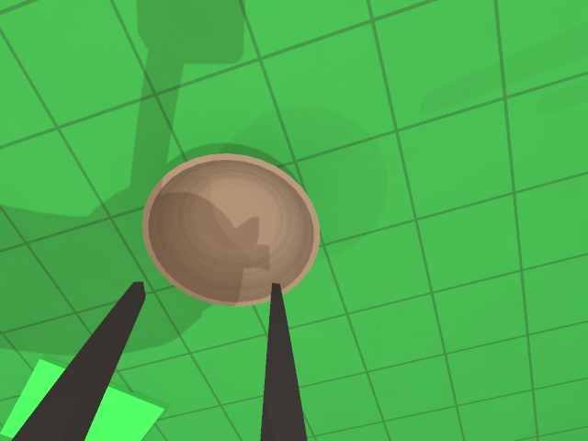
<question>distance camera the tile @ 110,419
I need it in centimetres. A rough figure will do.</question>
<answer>32 centimetres.</answer>
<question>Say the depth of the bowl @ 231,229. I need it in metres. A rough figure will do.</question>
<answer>0.25 metres.</answer>
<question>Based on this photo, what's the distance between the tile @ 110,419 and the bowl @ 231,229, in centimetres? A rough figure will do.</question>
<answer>18 centimetres.</answer>
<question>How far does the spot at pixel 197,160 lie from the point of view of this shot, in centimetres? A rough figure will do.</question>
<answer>21 centimetres.</answer>
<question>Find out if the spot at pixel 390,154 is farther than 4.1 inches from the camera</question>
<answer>Yes.</answer>
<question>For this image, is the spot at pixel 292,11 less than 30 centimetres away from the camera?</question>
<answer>Yes.</answer>
